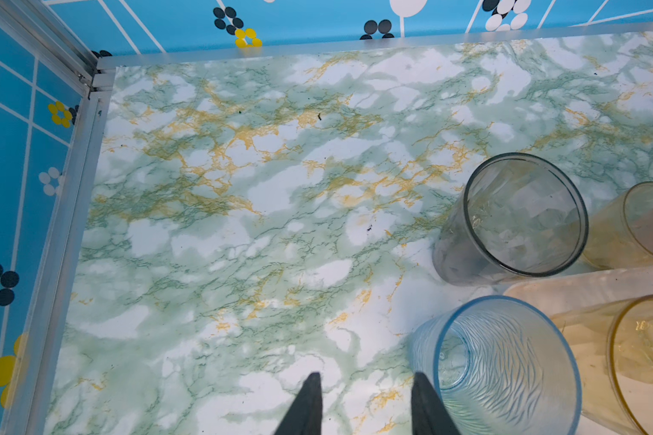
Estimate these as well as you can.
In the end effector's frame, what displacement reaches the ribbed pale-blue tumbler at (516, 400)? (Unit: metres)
The ribbed pale-blue tumbler at (516, 400) is 0.110 meters to the right, 0.111 meters down and 0.068 meters forward.
